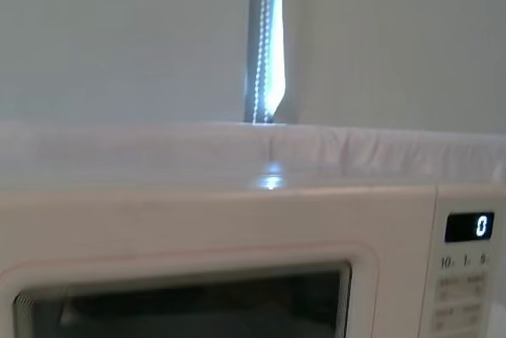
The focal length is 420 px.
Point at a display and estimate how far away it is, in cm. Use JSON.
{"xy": [466, 227], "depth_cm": 33.2}
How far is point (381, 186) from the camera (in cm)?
29.9
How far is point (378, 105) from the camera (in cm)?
95.4
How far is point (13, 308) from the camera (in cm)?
22.6
